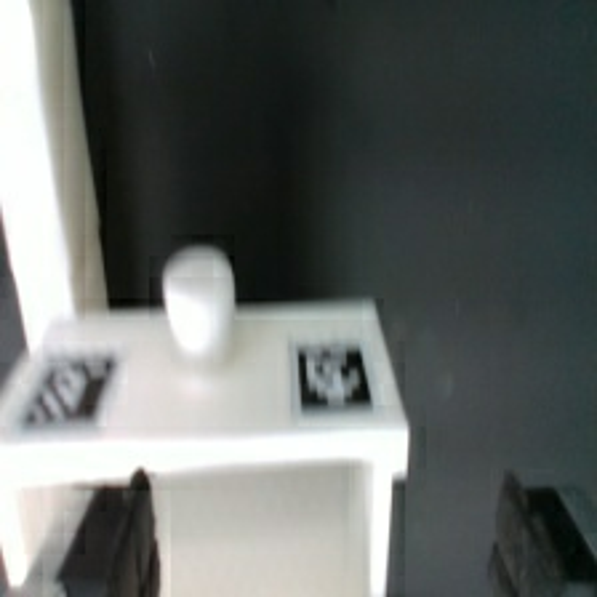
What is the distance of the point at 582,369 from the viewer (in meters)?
0.217

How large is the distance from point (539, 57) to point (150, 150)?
0.544 ft

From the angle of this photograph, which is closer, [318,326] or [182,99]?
[318,326]

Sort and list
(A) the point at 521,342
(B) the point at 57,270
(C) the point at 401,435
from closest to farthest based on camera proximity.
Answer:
(C) the point at 401,435 < (B) the point at 57,270 < (A) the point at 521,342

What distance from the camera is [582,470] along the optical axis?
23.3 centimetres

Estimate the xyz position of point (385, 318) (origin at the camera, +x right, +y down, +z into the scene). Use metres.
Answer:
(0.040, 0.007, 0.204)

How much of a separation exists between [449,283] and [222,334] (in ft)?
0.410

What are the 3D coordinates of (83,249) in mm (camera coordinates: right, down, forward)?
(-89, -10, 173)

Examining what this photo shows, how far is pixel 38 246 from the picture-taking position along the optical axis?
0.158 m

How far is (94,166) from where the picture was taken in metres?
0.179

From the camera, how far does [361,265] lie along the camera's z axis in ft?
0.645

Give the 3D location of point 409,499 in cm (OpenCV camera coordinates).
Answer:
(5.8, 6.4, 23.1)

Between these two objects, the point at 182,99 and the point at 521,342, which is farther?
the point at 521,342

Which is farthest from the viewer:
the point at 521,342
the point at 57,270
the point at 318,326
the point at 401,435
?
the point at 521,342

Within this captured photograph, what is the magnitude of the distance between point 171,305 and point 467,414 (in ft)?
0.541

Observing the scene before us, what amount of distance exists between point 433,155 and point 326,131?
0.157 feet

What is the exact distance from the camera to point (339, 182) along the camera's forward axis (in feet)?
0.612

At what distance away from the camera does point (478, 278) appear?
20.2cm

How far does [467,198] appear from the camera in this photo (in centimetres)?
19.2

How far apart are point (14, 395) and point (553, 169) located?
21.3cm

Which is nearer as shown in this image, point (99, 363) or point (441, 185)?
point (99, 363)

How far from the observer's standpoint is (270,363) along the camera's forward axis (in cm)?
12.5

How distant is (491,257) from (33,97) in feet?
0.627
